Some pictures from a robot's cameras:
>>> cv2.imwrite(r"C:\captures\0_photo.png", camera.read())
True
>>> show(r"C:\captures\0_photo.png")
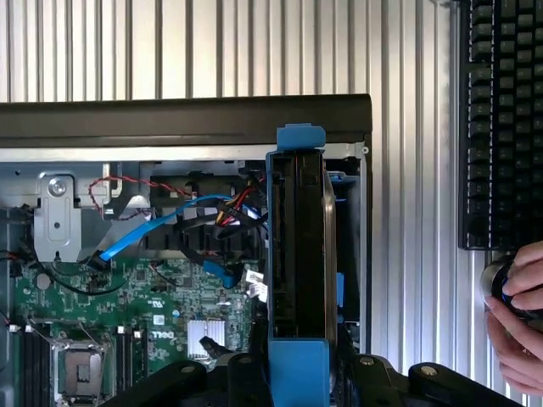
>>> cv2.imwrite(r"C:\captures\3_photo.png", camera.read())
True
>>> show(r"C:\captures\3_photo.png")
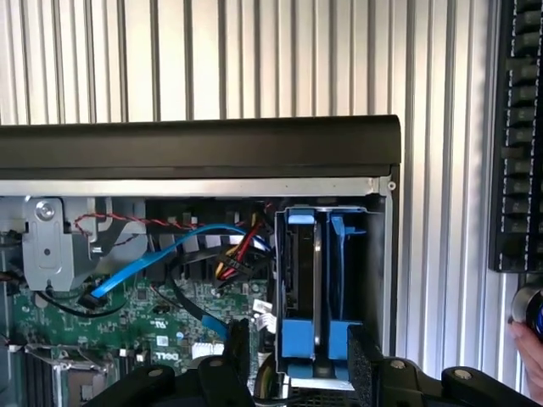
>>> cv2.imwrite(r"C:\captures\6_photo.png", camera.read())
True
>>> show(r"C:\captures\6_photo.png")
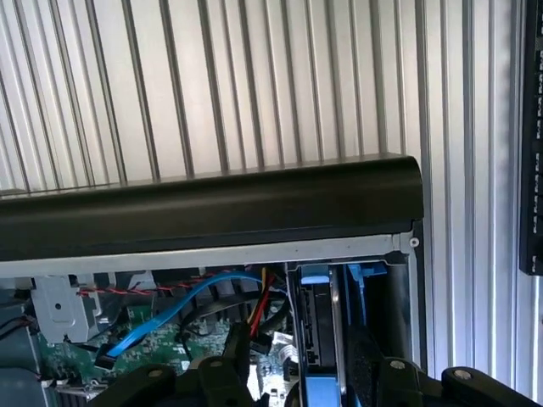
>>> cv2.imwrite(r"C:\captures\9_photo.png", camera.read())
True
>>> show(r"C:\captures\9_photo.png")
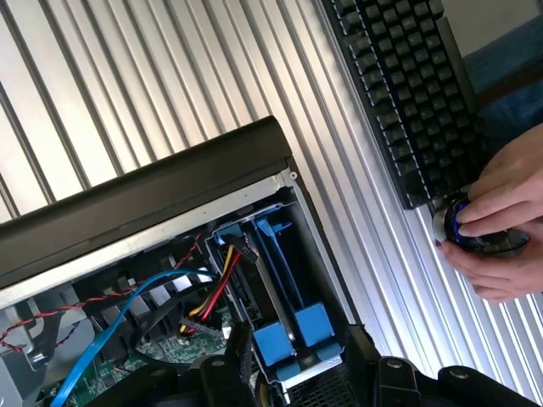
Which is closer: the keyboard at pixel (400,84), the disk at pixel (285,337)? disk
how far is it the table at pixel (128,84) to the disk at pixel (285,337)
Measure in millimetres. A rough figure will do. 317
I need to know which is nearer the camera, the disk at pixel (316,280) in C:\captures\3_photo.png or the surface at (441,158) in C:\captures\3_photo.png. disk at pixel (316,280) in C:\captures\3_photo.png
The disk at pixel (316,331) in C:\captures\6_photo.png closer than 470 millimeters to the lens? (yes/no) yes
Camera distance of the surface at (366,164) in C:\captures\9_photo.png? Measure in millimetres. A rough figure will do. 406
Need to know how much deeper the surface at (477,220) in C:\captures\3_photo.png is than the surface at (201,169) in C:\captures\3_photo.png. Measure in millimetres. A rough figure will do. 150
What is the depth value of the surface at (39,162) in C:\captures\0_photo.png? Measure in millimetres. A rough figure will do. 257
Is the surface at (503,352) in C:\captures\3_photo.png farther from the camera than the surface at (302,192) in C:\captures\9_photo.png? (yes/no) yes
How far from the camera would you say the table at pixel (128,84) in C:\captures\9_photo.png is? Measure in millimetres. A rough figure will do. 371
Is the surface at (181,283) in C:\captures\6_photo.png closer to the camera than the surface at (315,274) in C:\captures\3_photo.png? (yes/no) no
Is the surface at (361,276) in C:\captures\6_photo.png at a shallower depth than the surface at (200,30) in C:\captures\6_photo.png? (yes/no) yes
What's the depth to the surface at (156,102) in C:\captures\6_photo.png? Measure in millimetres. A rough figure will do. 355
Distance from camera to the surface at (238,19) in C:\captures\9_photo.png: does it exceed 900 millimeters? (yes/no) no
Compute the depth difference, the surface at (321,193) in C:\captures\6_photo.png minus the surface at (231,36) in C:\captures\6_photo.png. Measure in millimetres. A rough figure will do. -156
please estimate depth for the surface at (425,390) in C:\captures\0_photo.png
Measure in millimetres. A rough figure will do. 91
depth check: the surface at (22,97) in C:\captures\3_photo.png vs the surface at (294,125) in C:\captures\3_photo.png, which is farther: surface at (22,97) in C:\captures\3_photo.png
